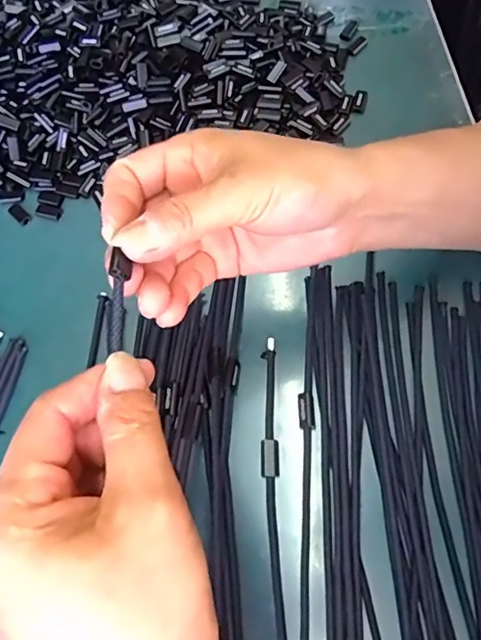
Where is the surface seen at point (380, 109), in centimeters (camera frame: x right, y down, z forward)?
(11.1, -16.7, 38.9)

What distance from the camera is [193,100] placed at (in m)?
0.390

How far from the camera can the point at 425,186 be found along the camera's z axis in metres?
0.250

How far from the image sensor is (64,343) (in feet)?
1.200

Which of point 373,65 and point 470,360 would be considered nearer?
point 470,360

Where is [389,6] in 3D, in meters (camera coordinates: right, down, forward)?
(0.133, -0.279, 0.423)

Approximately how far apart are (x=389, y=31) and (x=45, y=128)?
30.1cm

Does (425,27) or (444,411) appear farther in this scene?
(425,27)

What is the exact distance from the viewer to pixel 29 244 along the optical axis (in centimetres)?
39.7

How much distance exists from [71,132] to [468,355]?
331 millimetres

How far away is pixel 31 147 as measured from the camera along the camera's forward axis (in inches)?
16.14

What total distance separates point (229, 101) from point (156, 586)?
339 mm

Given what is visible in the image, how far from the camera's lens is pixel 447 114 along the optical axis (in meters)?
0.380

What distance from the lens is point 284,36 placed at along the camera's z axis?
1.331ft

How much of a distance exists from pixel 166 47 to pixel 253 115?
3.62 inches

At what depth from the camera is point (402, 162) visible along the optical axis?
9.57 inches

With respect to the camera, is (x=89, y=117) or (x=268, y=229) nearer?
(x=268, y=229)

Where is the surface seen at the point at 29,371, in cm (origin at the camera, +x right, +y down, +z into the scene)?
(-13.7, 2.9, 36.3)

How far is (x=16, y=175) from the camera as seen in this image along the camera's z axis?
410mm

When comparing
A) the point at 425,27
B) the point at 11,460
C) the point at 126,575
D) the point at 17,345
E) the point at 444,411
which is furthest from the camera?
the point at 425,27

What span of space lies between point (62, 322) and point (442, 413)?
250 millimetres

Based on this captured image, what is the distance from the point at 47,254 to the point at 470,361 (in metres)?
0.297

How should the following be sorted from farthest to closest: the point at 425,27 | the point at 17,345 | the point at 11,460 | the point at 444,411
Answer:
the point at 425,27
the point at 17,345
the point at 444,411
the point at 11,460
